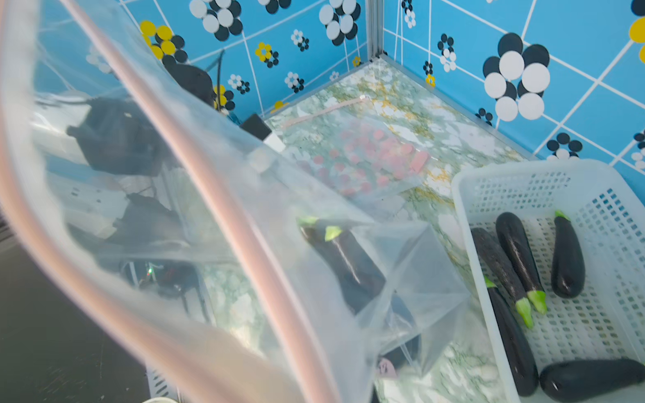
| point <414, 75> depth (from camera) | 79.6 cm. |
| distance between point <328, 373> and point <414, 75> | 86.6 cm. |
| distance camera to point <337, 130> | 72.3 cm. |
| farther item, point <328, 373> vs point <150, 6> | Point <150, 6>. |
